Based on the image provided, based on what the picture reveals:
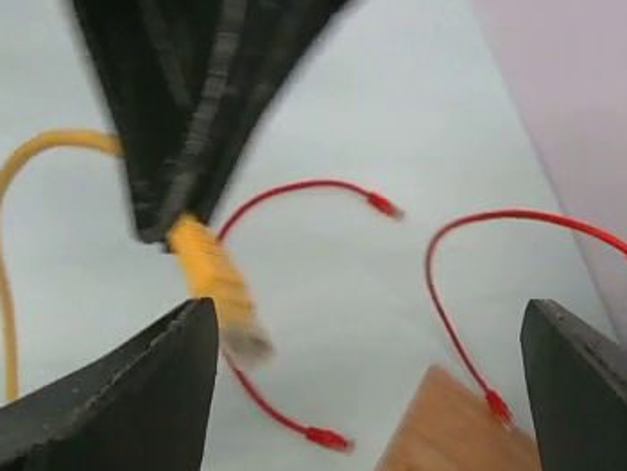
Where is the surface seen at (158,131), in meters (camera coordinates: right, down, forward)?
(-0.042, -0.028, 0.200)

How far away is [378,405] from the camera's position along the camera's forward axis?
557 millimetres

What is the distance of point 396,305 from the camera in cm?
62.6

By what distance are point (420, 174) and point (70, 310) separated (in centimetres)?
38.3

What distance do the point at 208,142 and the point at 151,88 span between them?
0.024 m

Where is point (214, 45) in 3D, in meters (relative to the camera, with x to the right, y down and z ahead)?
(-0.025, -0.048, 0.190)

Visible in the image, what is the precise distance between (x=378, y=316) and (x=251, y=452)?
0.176m

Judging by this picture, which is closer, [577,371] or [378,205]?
[577,371]

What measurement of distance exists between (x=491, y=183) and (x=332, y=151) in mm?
187

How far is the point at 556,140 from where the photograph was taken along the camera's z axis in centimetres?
79.3

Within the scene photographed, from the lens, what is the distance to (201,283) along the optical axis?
17.9cm

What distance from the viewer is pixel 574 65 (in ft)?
2.525

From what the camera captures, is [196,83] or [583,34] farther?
[583,34]

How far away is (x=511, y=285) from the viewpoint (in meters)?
0.684

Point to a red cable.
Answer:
(588, 228)

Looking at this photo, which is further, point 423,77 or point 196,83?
point 423,77

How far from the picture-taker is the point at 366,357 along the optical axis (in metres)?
0.582

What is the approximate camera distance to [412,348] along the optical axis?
602mm
